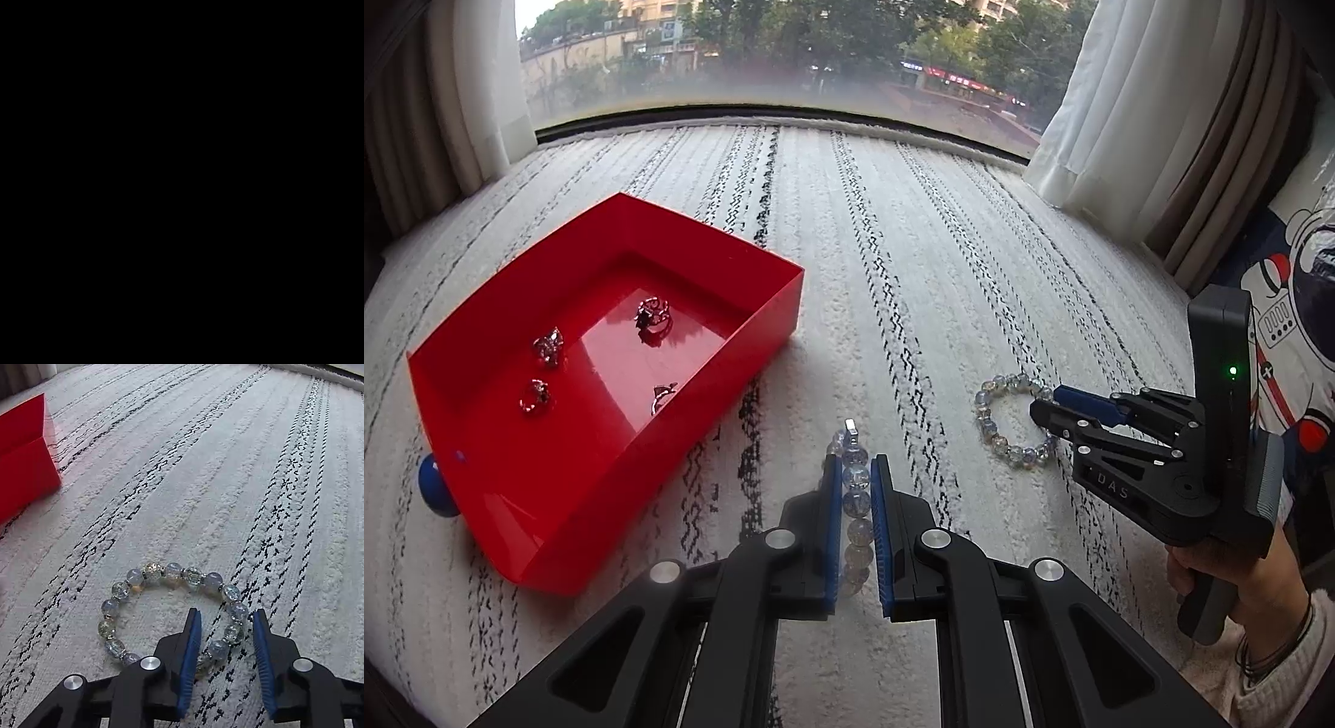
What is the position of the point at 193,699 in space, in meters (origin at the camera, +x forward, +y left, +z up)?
(0.106, -0.003, -0.071)

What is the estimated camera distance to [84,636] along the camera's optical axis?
13.0 cm

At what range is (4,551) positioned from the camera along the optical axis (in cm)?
17.4

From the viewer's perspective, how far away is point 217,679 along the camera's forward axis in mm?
111

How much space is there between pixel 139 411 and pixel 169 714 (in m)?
0.316

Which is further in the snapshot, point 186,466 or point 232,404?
point 232,404

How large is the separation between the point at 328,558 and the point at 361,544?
33mm

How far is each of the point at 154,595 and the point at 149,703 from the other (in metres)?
0.079

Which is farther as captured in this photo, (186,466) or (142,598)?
(186,466)

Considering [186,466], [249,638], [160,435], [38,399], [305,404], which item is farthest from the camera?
[305,404]

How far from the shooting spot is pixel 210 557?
0.153 m

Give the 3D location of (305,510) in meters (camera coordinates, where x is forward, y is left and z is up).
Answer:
(0.169, -0.088, 0.026)

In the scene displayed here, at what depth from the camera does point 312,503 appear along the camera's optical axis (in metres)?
0.173

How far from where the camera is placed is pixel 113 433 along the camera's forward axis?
26.0 centimetres

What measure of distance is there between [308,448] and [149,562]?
187 millimetres

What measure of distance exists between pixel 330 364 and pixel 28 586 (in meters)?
0.603

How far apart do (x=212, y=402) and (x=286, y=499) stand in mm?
191

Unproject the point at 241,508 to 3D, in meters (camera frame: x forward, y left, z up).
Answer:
(0.174, -0.041, 0.026)

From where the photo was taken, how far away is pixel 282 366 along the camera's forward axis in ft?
1.285

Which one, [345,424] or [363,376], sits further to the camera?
[363,376]

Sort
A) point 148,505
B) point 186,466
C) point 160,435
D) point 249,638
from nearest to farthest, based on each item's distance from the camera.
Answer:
point 249,638
point 148,505
point 186,466
point 160,435

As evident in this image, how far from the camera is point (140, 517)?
179 mm

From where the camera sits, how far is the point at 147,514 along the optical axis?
0.179 meters
